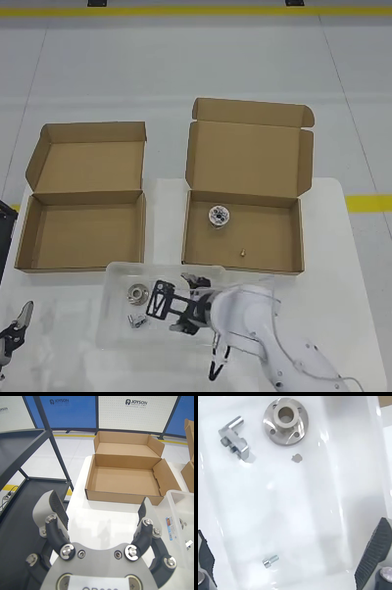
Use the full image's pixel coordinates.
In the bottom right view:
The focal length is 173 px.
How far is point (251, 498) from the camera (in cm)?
23.8
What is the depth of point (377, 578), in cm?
7.5
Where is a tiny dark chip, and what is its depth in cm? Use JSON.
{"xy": [297, 458], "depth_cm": 23.3}
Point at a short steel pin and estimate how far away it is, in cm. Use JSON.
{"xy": [270, 560], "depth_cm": 25.0}
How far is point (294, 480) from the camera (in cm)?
23.8
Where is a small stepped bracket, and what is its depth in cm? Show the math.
Position in the image: (234, 438)
Edges: (221, 444), (244, 439)
Apparent size = √((244 − 221)² + (444 − 439)²) = 24 px
Real size ≈ 2.9 cm
Depth = focal length × real size / apparent size = 173 × 2.9 / 24 = 20.9 cm
